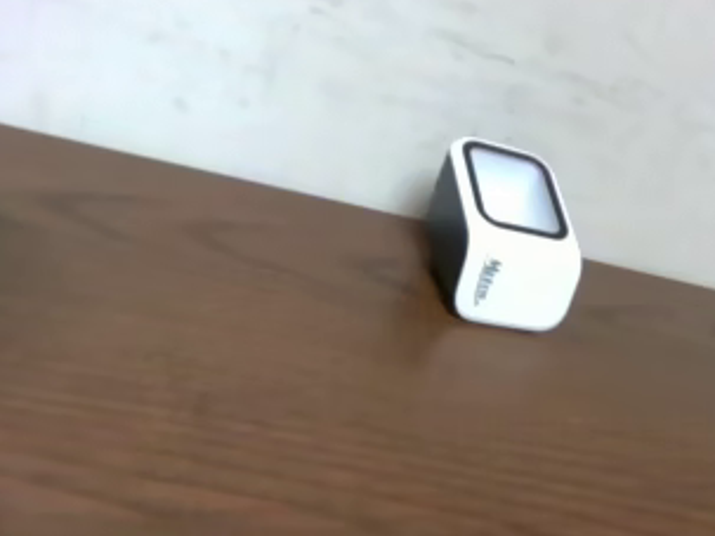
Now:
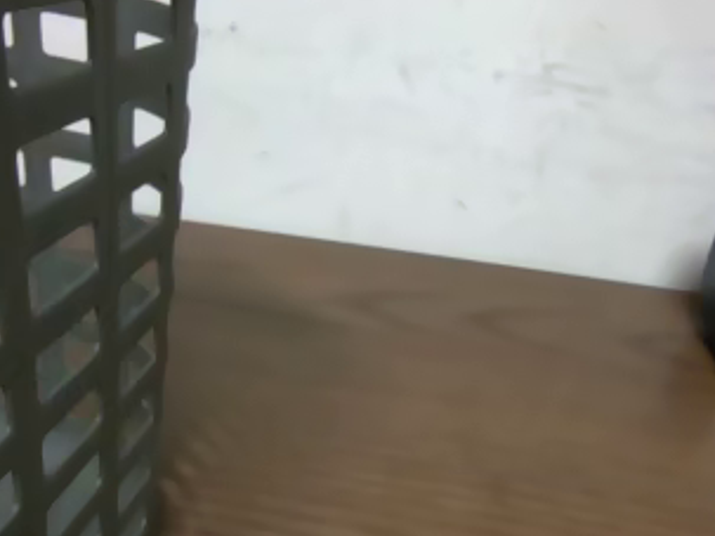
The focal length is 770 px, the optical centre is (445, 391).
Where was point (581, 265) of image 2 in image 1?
[312, 184]
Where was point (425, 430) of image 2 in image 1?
[123, 347]
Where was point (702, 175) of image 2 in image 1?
[433, 102]
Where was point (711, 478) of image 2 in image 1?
[422, 401]
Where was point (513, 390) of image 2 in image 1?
[227, 308]
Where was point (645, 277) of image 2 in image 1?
[374, 200]
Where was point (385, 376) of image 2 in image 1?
[79, 286]
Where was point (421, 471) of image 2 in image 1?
[113, 390]
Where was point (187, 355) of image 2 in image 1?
out of view
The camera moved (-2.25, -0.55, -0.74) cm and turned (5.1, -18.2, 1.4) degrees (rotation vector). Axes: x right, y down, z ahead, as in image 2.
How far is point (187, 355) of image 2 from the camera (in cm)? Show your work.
Same point in image 1: out of view, so can't triangulate
Estimated depth: about 43.0 cm
